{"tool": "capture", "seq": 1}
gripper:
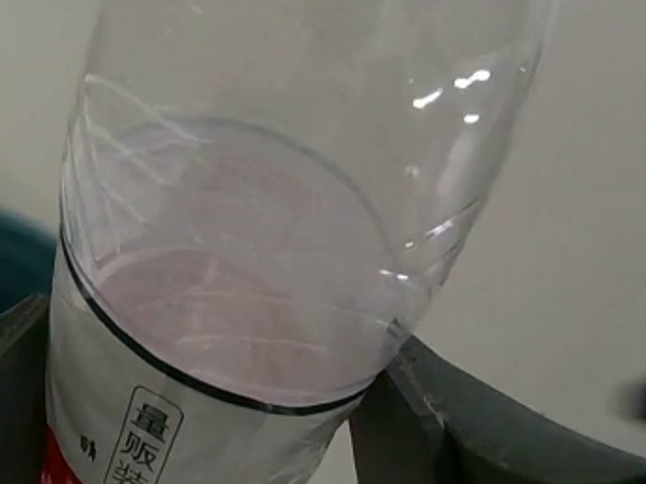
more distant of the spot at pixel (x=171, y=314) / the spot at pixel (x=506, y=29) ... spot at pixel (x=506, y=29)
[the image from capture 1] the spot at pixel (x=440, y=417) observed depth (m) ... 0.088
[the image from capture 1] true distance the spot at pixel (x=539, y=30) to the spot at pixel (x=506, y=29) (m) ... 0.024
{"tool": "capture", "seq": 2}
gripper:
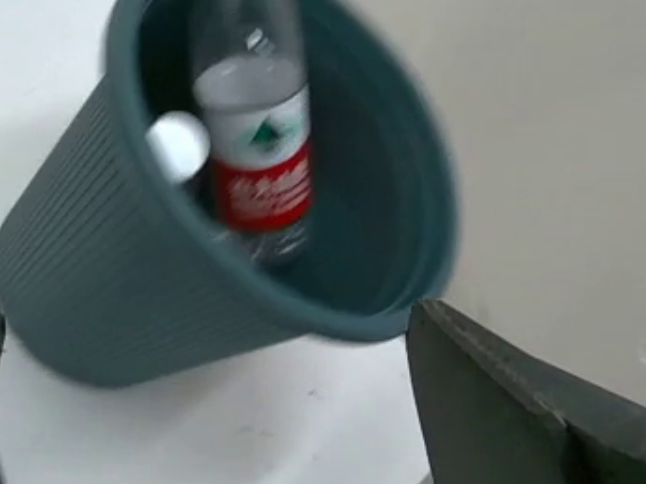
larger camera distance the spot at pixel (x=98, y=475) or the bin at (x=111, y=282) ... spot at pixel (x=98, y=475)
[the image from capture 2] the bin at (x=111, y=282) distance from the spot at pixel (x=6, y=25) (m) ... 0.317
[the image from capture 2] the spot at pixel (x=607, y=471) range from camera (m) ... 0.075
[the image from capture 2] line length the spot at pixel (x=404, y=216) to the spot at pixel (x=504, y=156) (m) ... 0.284
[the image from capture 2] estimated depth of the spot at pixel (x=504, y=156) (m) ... 0.712
